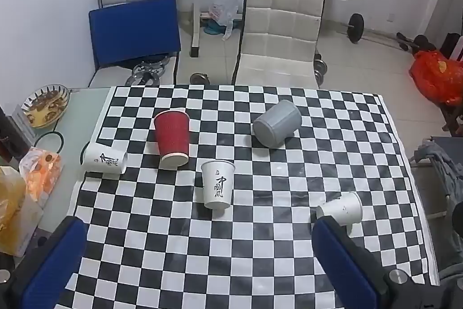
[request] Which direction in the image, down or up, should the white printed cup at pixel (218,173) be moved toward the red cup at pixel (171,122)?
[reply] up
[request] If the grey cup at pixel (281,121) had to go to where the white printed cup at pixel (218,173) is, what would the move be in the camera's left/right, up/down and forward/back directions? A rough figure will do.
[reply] 157 mm to the left, then 115 mm down, then 69 mm back
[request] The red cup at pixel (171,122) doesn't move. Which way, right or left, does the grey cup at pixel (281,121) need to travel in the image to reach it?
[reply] left
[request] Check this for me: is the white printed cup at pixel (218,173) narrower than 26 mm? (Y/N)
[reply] N
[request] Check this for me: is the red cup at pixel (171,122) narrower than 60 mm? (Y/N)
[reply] N
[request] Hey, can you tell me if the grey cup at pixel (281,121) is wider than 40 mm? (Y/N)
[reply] Y
